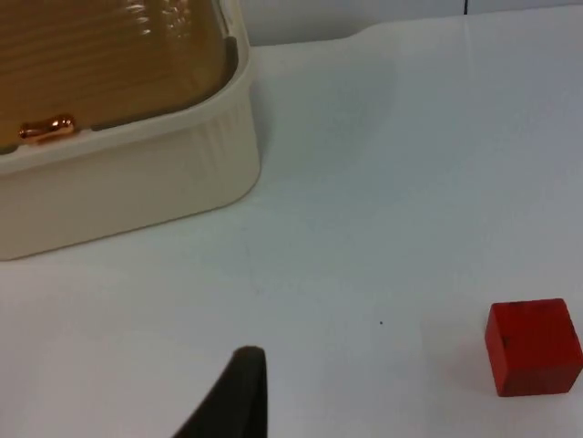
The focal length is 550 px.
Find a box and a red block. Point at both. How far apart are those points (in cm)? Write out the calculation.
Box: at (128, 195), depth: about 51.4 cm
Red block: at (533, 347), depth: about 37.1 cm
Offset across the image: about 32.9 cm
Depth offset = 51.4 - 37.1 = 14.3 cm
Distance = sqrt(offset across the image^2 + depth offset^2) = sqrt(32.9^2 + 14.3^2) = 35.9 cm
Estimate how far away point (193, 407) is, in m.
0.430
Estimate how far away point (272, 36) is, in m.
0.766
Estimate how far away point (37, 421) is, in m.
0.445
